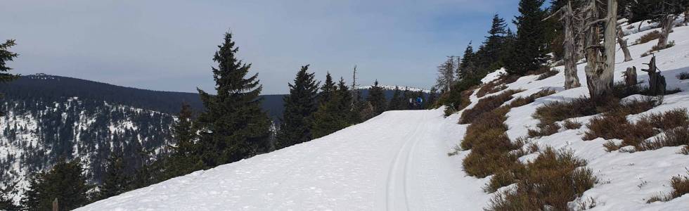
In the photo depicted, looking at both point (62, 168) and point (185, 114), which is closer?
point (185, 114)

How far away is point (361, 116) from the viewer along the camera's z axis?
65375mm

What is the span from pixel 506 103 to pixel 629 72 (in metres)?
6.57

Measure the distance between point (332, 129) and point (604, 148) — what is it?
30.1 meters

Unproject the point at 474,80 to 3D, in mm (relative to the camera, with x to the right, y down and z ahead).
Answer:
(17108, -3292, 41062)

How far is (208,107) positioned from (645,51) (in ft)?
105

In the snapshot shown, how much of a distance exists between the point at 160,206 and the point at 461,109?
70.6 feet

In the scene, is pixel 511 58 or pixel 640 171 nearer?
pixel 640 171

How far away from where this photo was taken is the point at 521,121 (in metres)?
11.2

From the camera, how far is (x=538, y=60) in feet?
99.4

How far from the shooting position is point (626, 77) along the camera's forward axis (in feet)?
32.1

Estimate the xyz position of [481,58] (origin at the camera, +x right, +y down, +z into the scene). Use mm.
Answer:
(31565, -10737, 71500)

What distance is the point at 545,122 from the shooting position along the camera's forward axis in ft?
31.7

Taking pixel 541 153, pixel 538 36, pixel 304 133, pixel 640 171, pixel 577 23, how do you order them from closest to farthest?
pixel 640 171, pixel 541 153, pixel 577 23, pixel 538 36, pixel 304 133

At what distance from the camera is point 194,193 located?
6750 mm

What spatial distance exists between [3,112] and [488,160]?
23.0 metres

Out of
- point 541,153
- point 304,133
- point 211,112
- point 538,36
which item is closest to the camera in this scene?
point 541,153

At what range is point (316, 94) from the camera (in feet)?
146

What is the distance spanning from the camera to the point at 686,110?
6125mm

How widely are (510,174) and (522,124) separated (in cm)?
506

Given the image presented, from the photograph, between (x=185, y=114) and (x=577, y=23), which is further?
(x=185, y=114)

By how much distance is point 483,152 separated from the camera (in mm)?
9203

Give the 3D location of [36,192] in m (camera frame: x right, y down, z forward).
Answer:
(-50.04, 14.09, 50.53)
